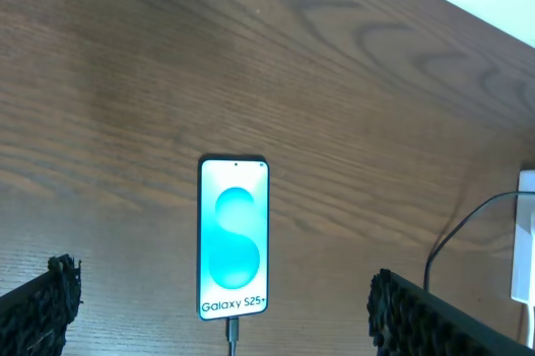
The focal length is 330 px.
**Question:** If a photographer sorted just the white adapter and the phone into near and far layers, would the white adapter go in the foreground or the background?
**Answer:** the background

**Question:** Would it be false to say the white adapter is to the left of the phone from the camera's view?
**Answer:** yes

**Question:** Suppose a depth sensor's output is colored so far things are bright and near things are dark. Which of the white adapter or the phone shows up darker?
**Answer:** the phone

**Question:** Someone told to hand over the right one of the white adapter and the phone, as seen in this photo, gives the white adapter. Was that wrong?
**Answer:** no

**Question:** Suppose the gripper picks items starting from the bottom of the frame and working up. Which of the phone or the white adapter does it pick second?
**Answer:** the phone

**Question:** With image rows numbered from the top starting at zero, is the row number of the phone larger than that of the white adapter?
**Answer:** no

